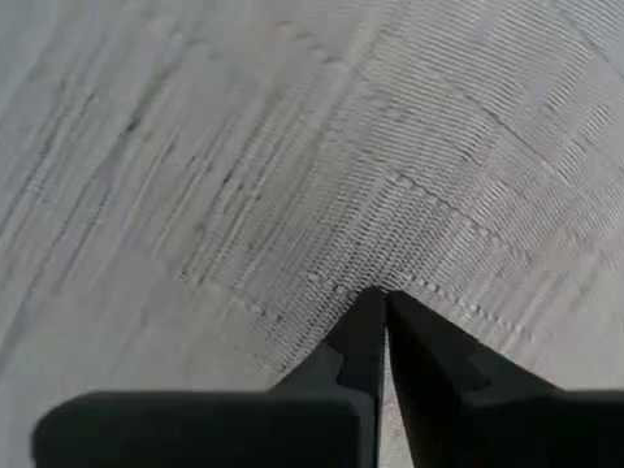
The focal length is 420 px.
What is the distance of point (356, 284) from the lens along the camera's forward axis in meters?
0.102

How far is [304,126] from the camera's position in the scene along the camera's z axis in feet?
0.292

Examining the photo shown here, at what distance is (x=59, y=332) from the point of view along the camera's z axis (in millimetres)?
88

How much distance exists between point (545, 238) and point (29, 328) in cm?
12.6

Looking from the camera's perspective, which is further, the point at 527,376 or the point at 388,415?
the point at 388,415

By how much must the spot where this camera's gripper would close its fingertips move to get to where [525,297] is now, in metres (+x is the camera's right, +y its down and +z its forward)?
(0.043, -0.001, 0.011)

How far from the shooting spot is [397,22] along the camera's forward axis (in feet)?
0.290

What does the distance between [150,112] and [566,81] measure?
0.327ft

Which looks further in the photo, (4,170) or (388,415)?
(388,415)

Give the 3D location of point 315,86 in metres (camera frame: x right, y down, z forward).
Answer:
(0.001, -0.030, 0.087)

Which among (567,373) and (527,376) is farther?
(567,373)

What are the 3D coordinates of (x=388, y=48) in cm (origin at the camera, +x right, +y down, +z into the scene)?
(1.6, -4.0, 8.9)

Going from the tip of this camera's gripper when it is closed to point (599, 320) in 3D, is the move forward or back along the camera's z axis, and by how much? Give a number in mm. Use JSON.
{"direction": "forward", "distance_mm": 23}

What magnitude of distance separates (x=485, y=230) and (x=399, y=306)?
37 millimetres

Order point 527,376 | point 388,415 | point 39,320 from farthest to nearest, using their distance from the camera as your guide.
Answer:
point 388,415, point 39,320, point 527,376

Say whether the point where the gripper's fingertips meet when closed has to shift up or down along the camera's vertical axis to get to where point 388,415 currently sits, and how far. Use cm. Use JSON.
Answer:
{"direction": "down", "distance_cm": 3.0}

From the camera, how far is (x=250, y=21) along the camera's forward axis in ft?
0.267

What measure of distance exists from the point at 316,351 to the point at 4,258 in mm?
60

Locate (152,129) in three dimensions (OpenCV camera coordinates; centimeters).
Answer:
(-3.0, -2.0, 8.2)

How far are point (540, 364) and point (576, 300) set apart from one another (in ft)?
0.077

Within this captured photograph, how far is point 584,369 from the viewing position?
0.442ft

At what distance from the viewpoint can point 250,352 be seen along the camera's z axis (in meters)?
0.099

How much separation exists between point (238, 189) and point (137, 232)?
21mm

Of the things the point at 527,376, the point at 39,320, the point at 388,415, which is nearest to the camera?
the point at 527,376

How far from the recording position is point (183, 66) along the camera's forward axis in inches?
3.19

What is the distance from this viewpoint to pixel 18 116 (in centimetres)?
7.7

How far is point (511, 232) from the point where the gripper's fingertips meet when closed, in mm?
40
